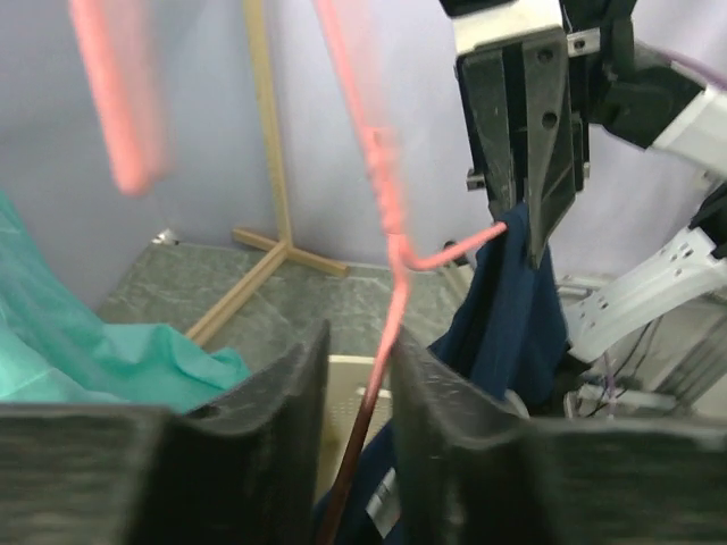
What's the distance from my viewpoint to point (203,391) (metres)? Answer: approx. 0.650 metres
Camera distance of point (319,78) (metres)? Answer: approx. 0.685 metres
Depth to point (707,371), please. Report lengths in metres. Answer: approx. 1.023 metres
